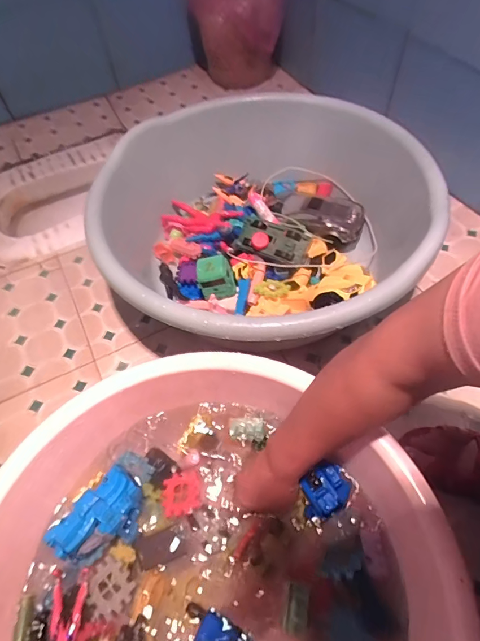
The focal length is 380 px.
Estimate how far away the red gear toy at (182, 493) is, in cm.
49.1
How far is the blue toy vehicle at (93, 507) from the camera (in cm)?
46.7
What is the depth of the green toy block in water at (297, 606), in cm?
42.1
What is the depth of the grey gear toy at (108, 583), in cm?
44.7
